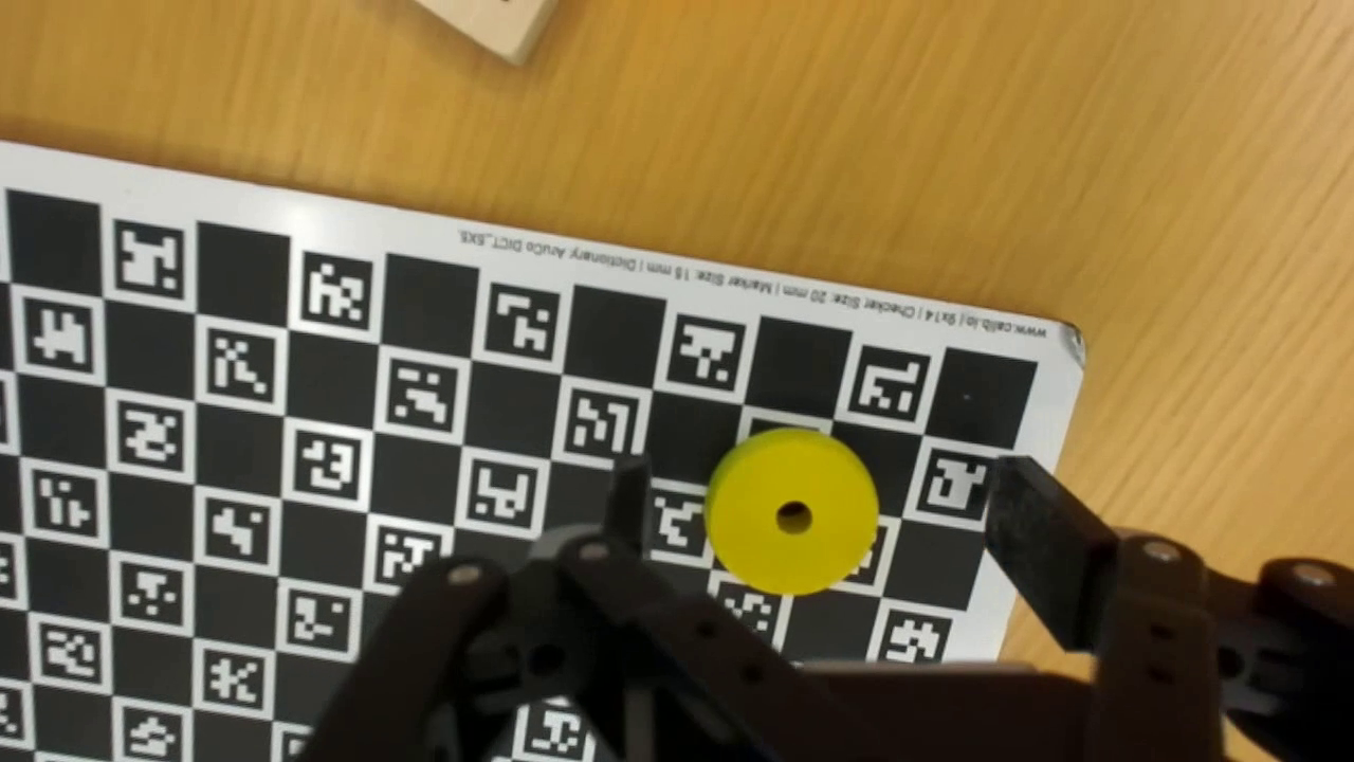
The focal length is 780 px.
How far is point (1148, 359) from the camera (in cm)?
17.0
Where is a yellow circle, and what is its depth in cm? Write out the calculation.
Position in the image: (791, 501)
Edges: (705, 511), (877, 511)
Apparent size = 877 − 705 = 172 px
Physical size ≈ 3.6 cm
Depth = focal length × physical size / apparent size = 780 × 3.6 / 172 = 16.3 cm
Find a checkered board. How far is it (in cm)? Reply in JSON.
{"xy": [331, 387], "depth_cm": 17.0}
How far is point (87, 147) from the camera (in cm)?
16.3
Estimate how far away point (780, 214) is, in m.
0.163
